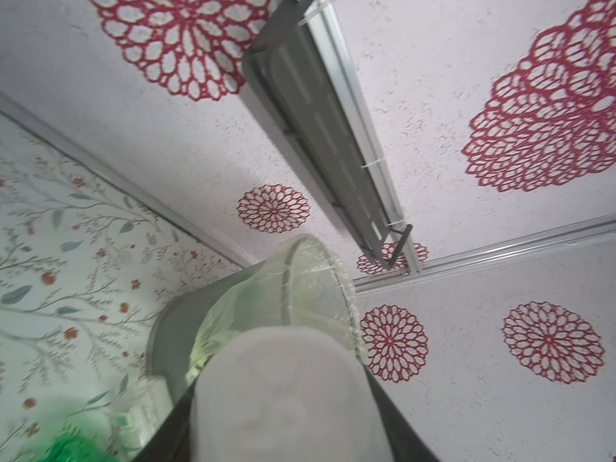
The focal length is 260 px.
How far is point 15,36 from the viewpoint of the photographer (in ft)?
0.944

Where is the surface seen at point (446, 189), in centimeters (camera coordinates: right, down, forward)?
(28.9, -8.2, 57.5)

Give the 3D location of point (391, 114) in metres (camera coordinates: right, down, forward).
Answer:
(0.130, -0.173, 0.422)

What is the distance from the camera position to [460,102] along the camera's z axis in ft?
1.359

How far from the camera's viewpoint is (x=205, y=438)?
0.062 meters

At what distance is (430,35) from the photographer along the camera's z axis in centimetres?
33.8

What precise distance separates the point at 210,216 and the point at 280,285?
0.370m

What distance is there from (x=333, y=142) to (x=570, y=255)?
733mm

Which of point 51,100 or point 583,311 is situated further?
point 583,311

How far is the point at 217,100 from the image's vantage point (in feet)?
1.257

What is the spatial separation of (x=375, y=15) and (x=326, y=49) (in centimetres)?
6.9

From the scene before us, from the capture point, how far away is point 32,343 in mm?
283

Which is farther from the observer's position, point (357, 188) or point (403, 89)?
point (357, 188)

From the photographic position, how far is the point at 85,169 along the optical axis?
395 millimetres

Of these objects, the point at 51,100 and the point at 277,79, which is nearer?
the point at 277,79

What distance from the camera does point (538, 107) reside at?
0.433 metres

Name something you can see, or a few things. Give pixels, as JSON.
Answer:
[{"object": "bin", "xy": [299, 280]}]

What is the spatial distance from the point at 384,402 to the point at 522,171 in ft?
2.092
